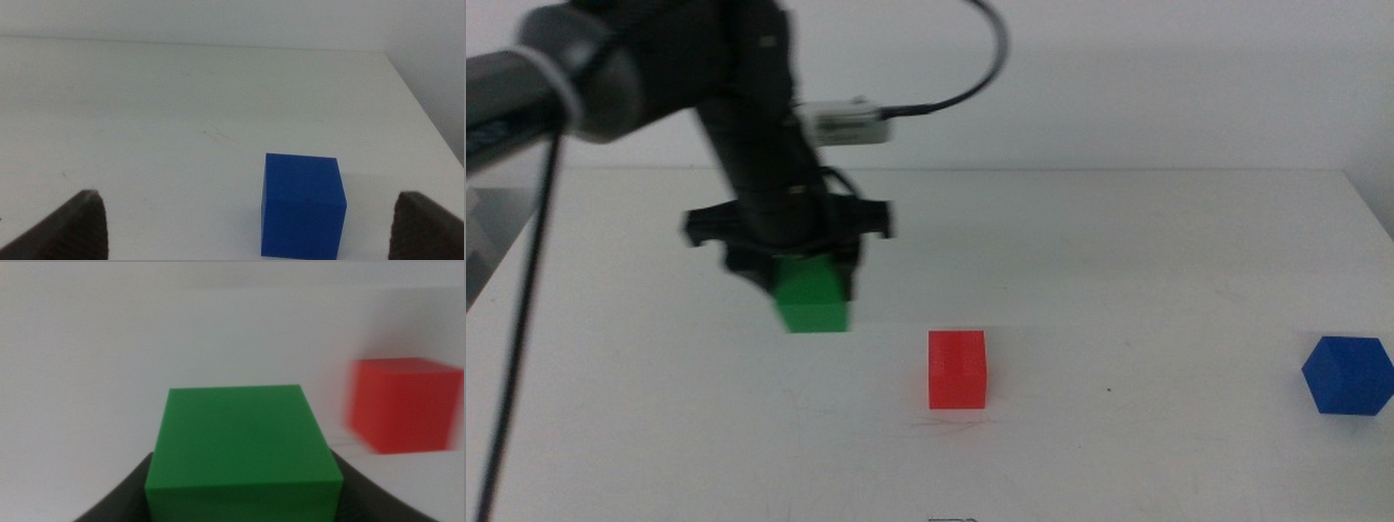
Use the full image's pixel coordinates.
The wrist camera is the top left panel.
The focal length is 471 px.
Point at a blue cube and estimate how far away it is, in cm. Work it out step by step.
Position in the image: (303, 206)
Edges: (300, 258), (307, 155)
Size in the image = sqrt((307 - 300)^2 + (258 - 155)^2) = 103 px
Actual size: about 6.8 cm
Distance = focal length * actual size / size in the image = 471 * 6.8 / 103 = 31.1 cm
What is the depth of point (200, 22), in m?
0.637
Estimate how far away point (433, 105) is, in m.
0.684
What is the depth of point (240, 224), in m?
0.340
